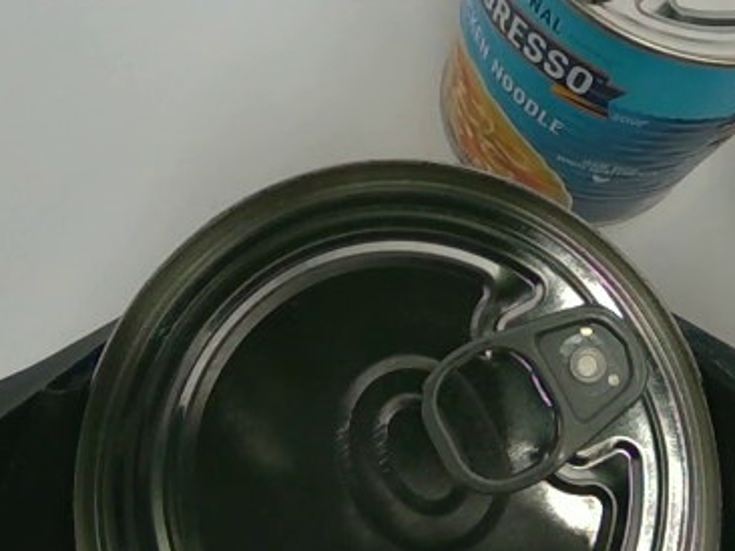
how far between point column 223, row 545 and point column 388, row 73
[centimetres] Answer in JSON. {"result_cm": 18.9}
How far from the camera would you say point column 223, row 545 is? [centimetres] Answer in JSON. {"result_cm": 9.2}
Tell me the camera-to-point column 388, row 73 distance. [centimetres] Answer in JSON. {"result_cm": 25.3}
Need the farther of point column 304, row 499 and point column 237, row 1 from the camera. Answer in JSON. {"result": "point column 237, row 1"}
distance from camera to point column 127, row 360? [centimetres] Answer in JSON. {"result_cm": 9.4}
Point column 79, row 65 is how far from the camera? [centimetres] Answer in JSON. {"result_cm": 24.7}
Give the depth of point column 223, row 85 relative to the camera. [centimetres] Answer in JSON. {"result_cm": 24.9}
